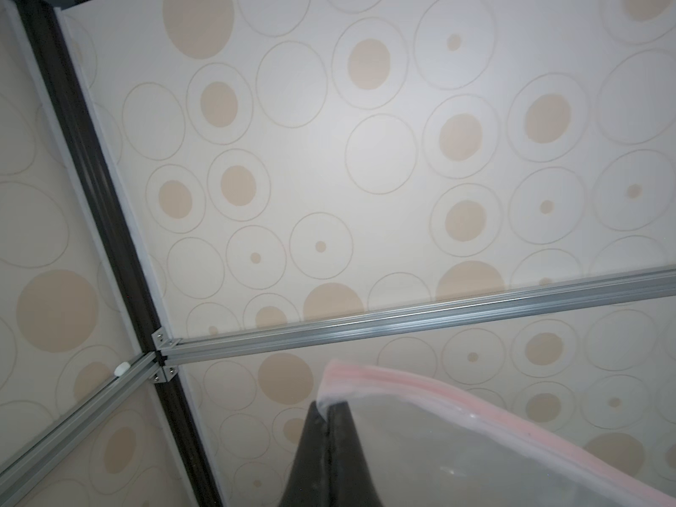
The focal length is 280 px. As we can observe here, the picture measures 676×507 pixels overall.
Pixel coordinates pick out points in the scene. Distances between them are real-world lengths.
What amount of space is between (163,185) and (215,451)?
1.649 feet

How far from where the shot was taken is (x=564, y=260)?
1.437ft

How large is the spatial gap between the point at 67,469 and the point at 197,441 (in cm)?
22.9

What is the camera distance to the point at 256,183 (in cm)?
43.1

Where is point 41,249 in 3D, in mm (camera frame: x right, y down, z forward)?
(-394, -5, 363)

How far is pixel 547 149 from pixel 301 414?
57.2 centimetres

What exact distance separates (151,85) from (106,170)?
0.144 meters

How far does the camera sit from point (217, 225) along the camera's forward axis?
1.486 ft

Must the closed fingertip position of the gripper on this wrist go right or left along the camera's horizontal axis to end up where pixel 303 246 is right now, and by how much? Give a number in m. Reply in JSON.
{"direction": "left", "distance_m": 0.053}

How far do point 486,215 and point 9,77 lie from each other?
26.35 inches

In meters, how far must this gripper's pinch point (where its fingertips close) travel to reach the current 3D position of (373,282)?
0.374

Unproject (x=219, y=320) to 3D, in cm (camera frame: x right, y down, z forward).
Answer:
(-21.3, 11.1, 50.0)

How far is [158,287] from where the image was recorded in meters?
0.491

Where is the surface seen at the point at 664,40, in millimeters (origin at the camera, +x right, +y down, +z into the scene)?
(396, -243, 358)

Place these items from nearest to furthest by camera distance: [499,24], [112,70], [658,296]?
[499,24]
[112,70]
[658,296]

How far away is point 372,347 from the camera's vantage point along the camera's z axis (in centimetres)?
50.0

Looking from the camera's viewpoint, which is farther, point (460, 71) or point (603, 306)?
point (603, 306)

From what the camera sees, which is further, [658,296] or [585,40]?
[658,296]

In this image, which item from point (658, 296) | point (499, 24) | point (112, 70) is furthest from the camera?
point (658, 296)

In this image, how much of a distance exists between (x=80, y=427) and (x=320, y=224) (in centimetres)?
40.0

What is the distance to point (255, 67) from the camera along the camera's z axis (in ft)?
1.274

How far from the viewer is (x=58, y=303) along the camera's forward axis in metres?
0.374

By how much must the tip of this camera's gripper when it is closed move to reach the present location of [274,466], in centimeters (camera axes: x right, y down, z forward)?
(-12.7, 35.7, 48.3)

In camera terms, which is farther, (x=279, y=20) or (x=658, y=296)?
(x=658, y=296)

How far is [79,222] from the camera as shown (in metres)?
0.420

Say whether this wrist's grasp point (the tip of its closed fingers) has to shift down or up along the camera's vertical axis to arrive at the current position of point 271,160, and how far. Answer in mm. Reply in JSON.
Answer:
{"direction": "up", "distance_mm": 180}

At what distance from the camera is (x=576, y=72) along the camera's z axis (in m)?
0.372
